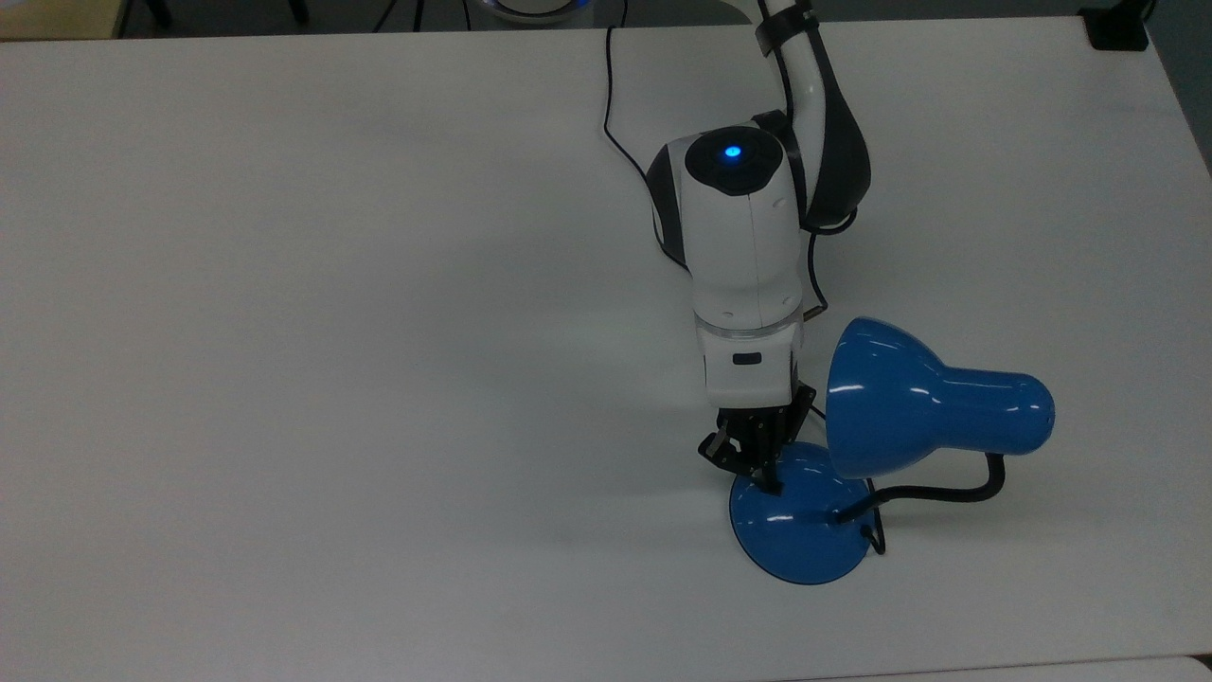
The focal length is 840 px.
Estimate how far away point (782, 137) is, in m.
0.670
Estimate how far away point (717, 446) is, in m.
0.743
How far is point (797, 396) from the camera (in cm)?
78.3
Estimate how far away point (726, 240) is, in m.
0.598
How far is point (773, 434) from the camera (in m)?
0.770
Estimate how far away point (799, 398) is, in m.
0.783
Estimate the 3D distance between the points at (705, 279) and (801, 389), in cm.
20.6
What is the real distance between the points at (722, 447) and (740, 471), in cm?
3.6
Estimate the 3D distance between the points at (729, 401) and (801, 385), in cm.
17.0
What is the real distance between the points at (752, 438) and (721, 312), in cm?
16.1
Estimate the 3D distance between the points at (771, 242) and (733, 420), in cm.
19.0
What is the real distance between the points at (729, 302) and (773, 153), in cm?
11.5
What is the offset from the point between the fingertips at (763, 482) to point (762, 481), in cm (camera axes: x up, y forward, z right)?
0.3, -1.5, -0.4
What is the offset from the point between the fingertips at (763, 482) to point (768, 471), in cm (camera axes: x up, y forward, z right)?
1.5, -2.4, 0.0
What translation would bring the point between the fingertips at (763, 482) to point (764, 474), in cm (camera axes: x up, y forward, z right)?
1.3, -2.7, -0.4
